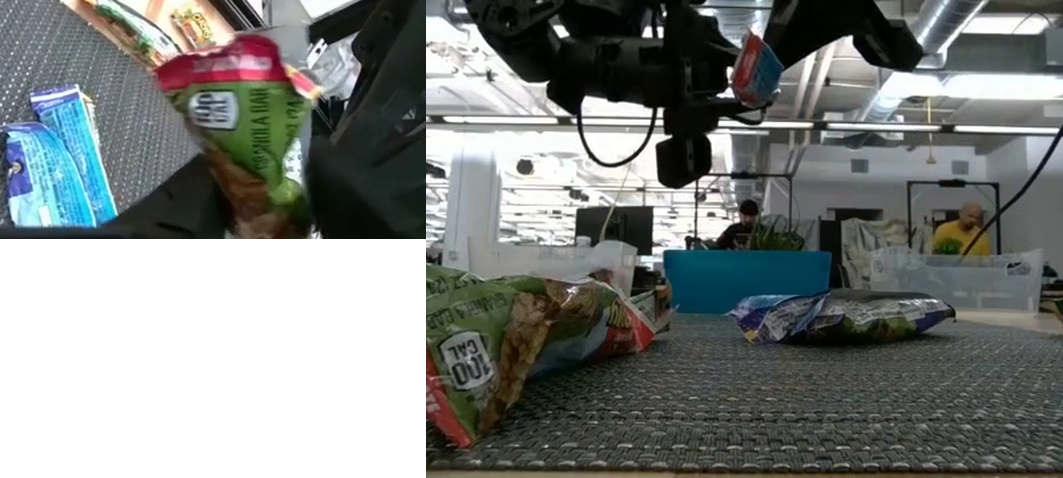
### tool tip to the green bar at pixel (x=253, y=157), distance please
Use a full sentence.
From the end effector fingertips to the green bar at pixel (x=253, y=157) it is 38 millimeters.

